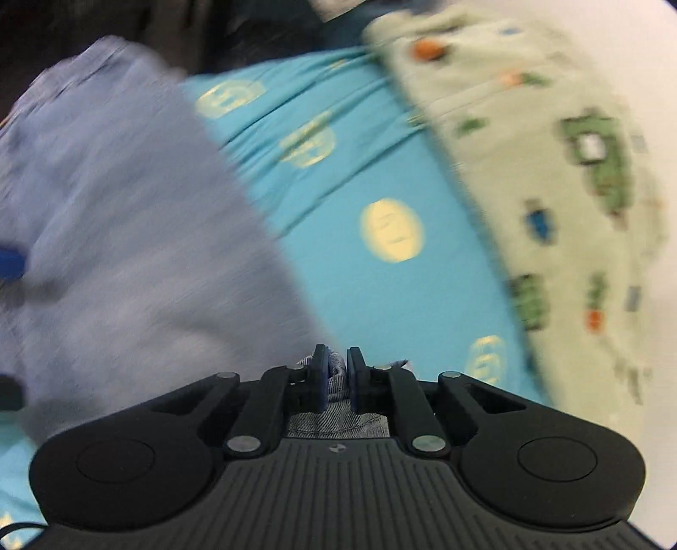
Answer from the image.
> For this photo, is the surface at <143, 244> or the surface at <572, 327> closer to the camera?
surface at <143, 244>
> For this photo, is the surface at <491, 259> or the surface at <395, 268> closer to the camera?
surface at <395, 268>
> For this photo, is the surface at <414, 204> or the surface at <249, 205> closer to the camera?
surface at <249, 205>
